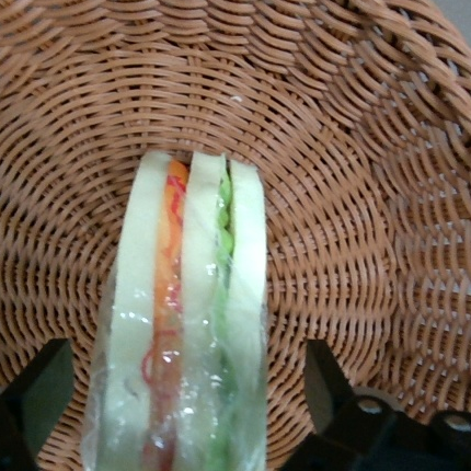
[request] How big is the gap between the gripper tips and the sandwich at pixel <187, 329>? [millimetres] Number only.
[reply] 39
